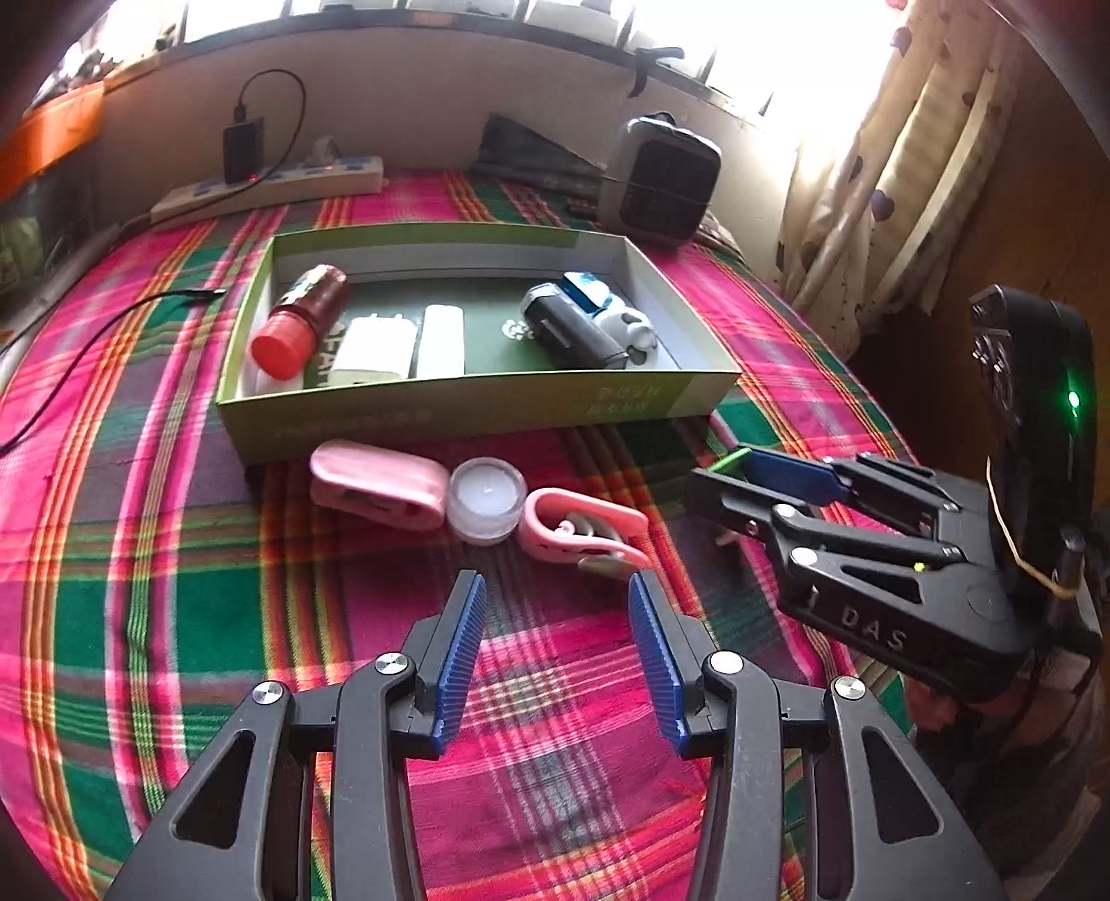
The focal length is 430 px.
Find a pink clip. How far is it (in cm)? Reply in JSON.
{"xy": [587, 530], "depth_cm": 15.1}
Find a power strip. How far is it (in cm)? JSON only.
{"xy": [348, 177], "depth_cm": 30.3}
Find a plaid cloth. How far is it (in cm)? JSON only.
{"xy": [556, 746], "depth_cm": 11.4}
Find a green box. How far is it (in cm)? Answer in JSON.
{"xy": [268, 427], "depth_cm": 12.7}
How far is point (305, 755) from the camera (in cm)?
6.0
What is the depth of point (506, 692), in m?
0.12
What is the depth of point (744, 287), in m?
0.41
